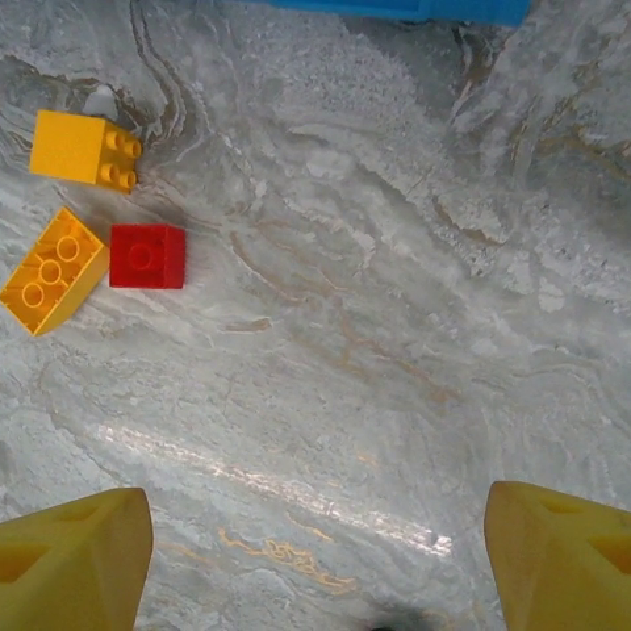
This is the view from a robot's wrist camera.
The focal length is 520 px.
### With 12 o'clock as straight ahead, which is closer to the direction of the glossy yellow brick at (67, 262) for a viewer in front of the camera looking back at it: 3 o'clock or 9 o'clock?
3 o'clock

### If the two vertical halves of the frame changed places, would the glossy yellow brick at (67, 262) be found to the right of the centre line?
yes

